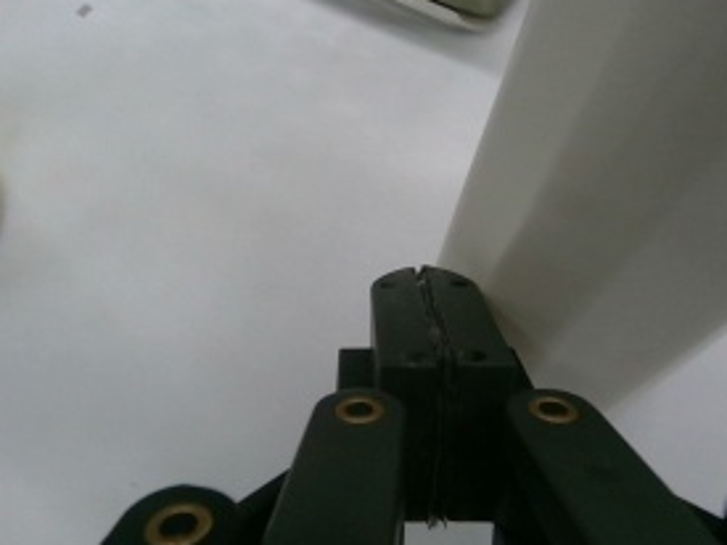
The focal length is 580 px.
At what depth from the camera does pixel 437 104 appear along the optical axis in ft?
0.641

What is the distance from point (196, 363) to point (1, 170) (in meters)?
0.089

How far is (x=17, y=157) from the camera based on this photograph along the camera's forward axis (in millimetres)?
175

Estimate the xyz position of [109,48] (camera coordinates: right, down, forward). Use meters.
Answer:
(-0.088, -0.077, 0.200)

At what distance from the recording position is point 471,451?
0.080 meters

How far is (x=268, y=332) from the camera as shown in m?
0.151

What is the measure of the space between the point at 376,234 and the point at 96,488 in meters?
0.096

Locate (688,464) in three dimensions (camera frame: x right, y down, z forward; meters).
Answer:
(0.080, 0.047, 0.139)

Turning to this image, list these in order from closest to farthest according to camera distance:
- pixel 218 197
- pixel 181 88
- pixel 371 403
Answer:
pixel 371 403 < pixel 218 197 < pixel 181 88

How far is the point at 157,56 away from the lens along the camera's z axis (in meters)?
0.200

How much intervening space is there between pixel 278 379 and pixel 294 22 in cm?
13.7

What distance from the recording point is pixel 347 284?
159 millimetres

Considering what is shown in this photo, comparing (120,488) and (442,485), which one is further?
(120,488)

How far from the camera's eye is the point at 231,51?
203mm

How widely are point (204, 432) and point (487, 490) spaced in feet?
0.260

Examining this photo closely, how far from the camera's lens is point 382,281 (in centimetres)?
12.0

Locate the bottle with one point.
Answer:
[683,162]

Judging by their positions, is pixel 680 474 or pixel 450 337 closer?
pixel 450 337
